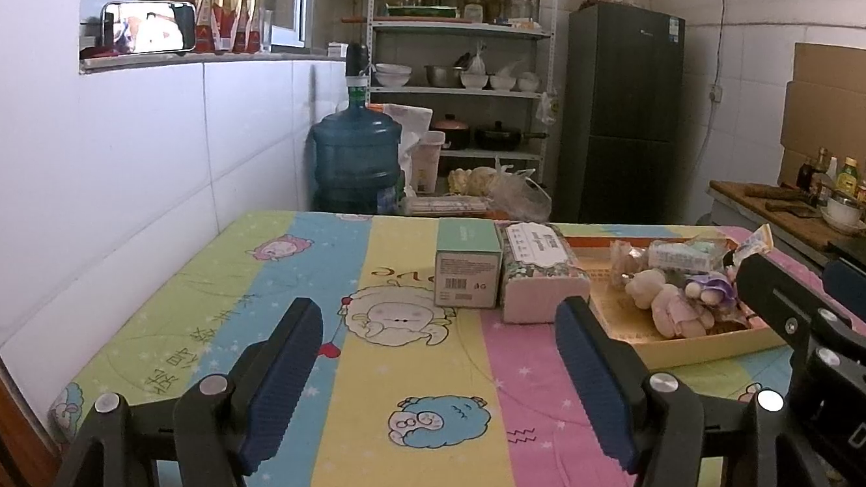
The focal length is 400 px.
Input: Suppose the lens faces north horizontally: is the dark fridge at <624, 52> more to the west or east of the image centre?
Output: east
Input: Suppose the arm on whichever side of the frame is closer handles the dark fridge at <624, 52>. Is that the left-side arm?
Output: no
